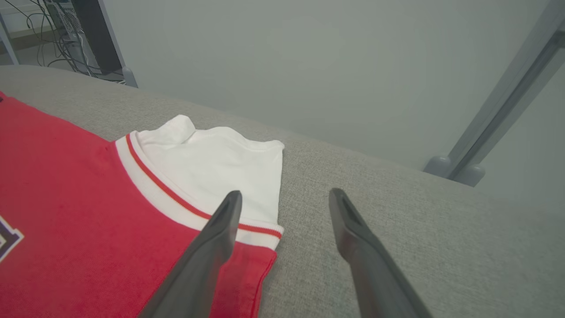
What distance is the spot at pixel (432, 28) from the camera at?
Maybe 34.7 centimetres.

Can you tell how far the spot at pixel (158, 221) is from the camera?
It's about 14.7 centimetres away.

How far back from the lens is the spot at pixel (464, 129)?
The camera is 41.5 centimetres from the spot at pixel (464, 129).

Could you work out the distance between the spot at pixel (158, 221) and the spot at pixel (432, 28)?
Approximately 46.4 centimetres.

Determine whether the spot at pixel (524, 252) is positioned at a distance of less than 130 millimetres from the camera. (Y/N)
N

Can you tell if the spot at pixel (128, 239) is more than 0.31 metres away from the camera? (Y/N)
N

